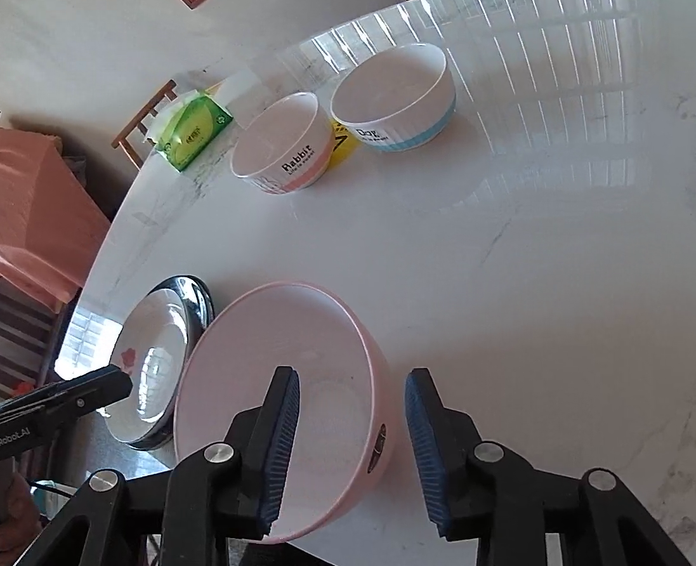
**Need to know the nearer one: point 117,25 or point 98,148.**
point 117,25

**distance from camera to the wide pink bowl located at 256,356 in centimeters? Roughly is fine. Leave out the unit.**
26

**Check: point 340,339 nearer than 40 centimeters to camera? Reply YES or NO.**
YES

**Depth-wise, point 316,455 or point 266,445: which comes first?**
point 266,445

